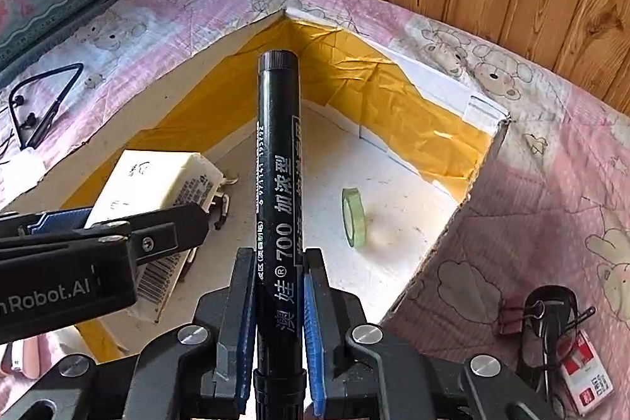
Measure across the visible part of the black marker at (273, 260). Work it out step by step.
True span ≈ 1.4 cm
Opposite edges: (254, 260), (303, 260)
Span in pixels = 303 - 254 = 49 px
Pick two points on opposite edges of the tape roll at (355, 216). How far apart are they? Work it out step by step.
True span ≈ 4.9 cm
Opposite edges: (350, 187), (358, 249)
Span in pixels = sqrt((358 - 350)^2 + (249 - 187)^2) = 63 px
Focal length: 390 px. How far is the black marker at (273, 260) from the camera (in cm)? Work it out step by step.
Distance = focal length * true span / span in pixels = 390 * 1.4 / 49 = 11.1 cm
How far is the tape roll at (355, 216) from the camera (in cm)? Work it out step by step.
Distance = focal length * true span / span in pixels = 390 * 4.9 / 63 = 30.3 cm
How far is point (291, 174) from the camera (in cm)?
11.7
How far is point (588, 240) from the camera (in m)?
0.284
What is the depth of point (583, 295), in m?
0.254
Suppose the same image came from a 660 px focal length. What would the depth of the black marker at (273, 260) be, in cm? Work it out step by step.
Distance = focal length * true span / span in pixels = 660 * 1.4 / 49 = 18.9 cm
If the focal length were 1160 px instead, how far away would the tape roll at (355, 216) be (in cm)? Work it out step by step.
Distance = focal length * true span / span in pixels = 1160 * 4.9 / 63 = 90.2 cm
